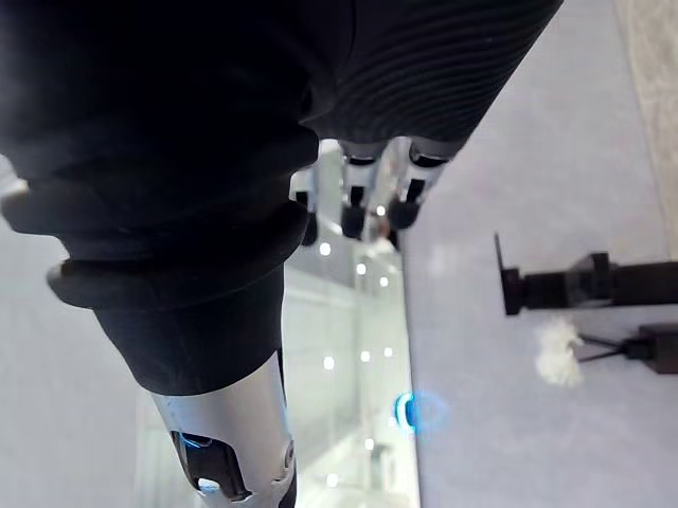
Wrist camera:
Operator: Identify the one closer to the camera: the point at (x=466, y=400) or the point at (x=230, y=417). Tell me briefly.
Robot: It looks like the point at (x=230, y=417) is nearer.
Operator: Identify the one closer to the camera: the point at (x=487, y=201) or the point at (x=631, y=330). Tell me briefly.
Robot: It looks like the point at (x=631, y=330) is nearer.
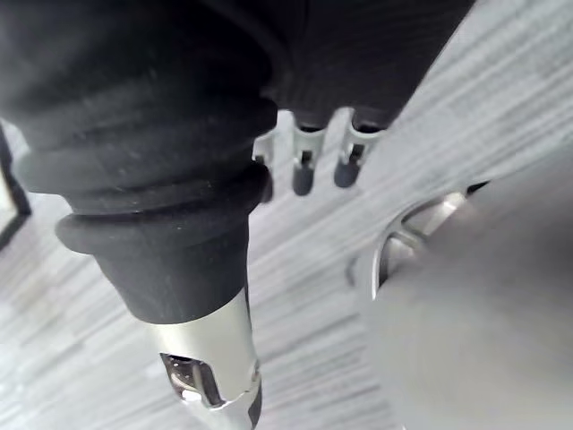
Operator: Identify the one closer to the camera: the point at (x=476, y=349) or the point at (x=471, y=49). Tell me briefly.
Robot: It looks like the point at (x=476, y=349) is nearer.
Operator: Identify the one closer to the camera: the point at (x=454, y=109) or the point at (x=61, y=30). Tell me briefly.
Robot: It looks like the point at (x=61, y=30) is nearer.
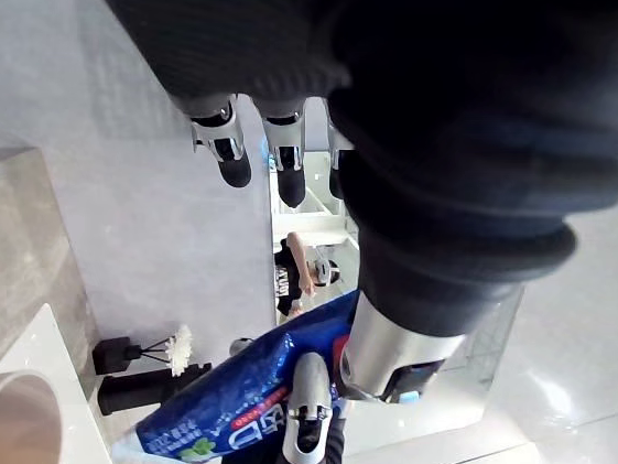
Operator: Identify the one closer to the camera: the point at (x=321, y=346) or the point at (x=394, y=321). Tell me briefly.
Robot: It looks like the point at (x=394, y=321) is nearer.
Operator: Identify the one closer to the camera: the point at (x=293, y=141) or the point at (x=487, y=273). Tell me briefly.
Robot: It looks like the point at (x=487, y=273) is nearer.
